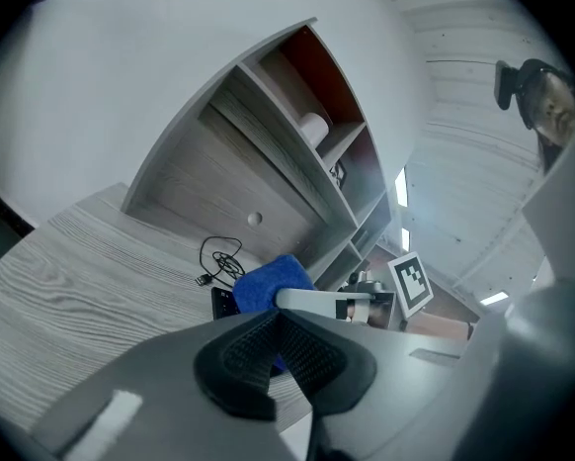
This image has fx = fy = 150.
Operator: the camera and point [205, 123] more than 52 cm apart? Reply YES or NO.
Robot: NO
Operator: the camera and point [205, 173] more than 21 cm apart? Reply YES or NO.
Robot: YES
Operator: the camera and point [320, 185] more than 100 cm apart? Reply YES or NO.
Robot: NO
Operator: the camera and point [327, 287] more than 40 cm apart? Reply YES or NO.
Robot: YES
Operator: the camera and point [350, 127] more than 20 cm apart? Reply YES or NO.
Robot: YES
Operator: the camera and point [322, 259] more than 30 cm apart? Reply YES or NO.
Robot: YES
